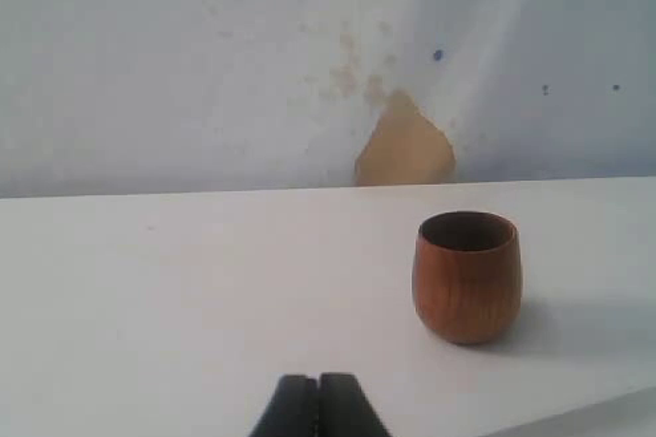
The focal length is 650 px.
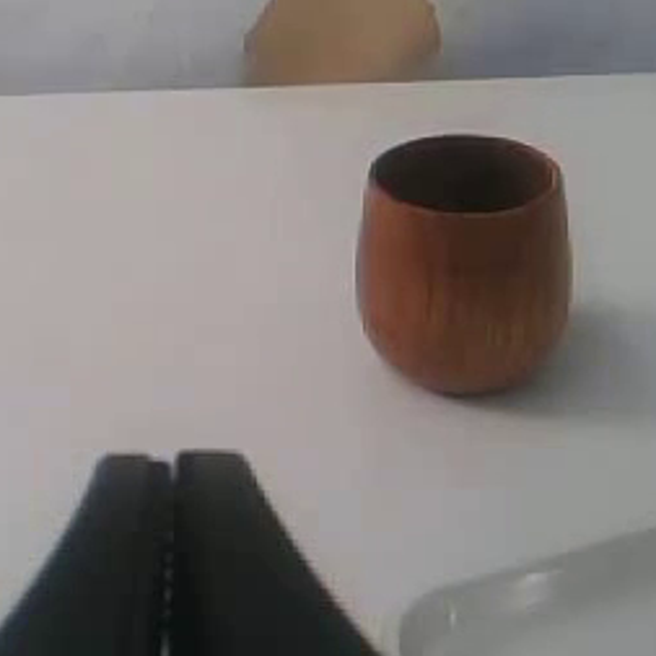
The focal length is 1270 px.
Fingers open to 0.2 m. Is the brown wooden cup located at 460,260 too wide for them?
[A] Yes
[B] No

[B] No

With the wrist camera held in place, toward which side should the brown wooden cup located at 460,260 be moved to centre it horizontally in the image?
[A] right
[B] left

[B] left

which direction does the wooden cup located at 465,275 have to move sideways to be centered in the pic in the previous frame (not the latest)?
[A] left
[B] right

[A] left

